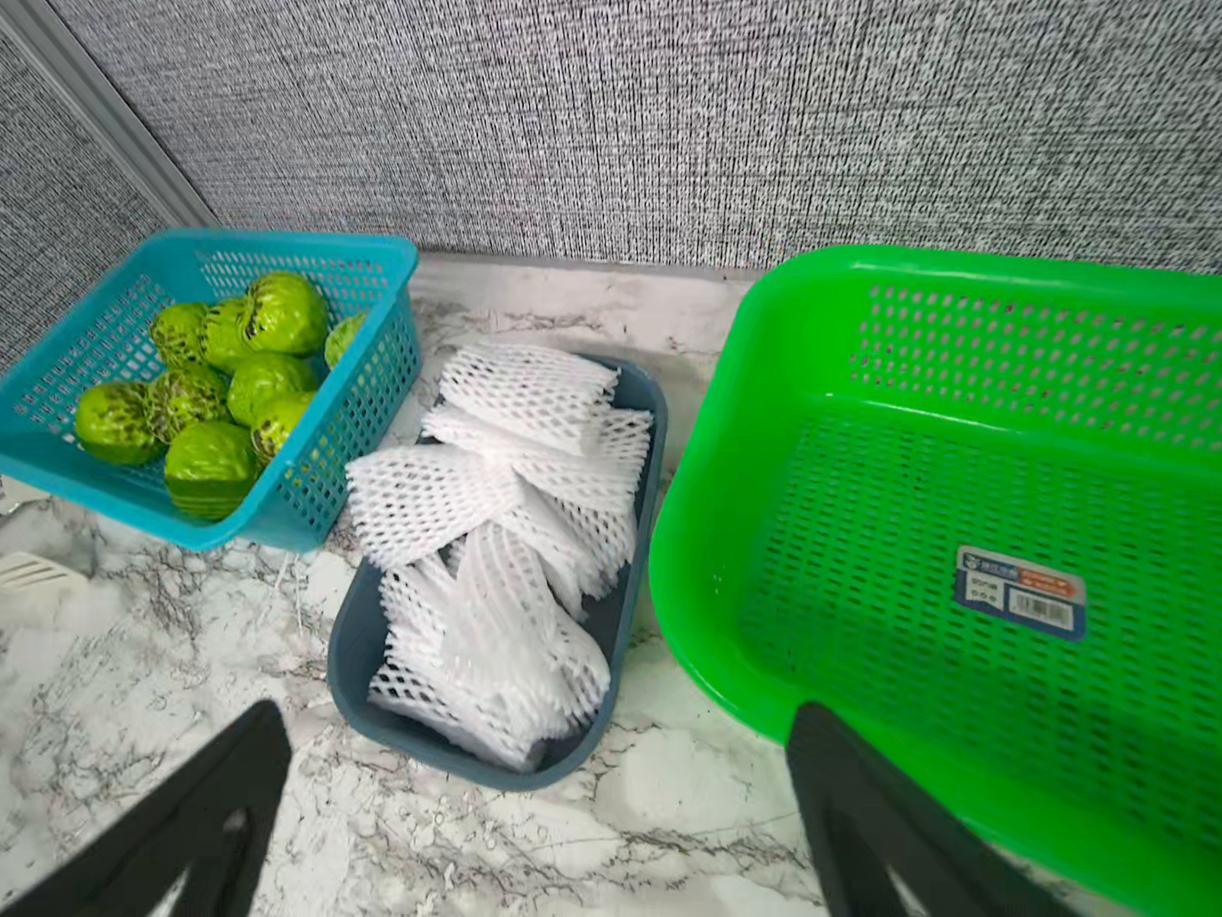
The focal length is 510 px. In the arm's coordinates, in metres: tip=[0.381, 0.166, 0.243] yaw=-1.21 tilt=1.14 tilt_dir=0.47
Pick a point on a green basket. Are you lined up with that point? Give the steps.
Green basket: at (1021, 270)
Where the gripper would land if it went straight down: (646, 828)
Gap right in the picture ≈ 0.235 m
Gap up in the picture ≈ 0.222 m
Picture right, in the arm's axes = (cos(yaw), sin(yaw)) = (cos(-1.21), sin(-1.21)) = (0.353, -0.936)
Picture up, in the arm's axes = (-sin(yaw), cos(yaw)) = (0.936, 0.353)
Move = gap right × picture right + gap up × picture up = 0.235 × (0.353, -0.936) + 0.222 × (0.936, 0.353) = (0.291, -0.142) m
Goal = tip + move = (0.381, 0.166) + (0.291, -0.142) = (0.672, 0.024) m
Distance to move = √(0.291² + (-0.142)²) = 0.324 m
Lined up (within 0.02 m)? 0.324 ≥ 0.02, so no
